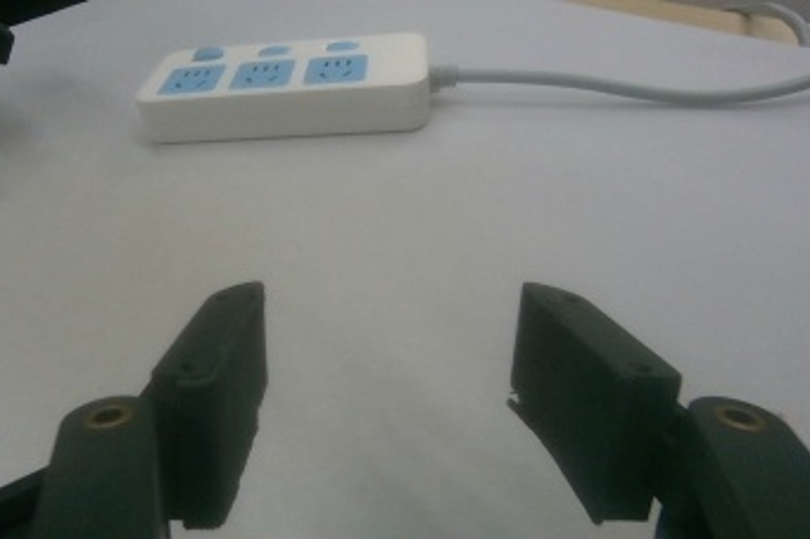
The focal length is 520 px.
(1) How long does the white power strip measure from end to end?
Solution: 0.16 m
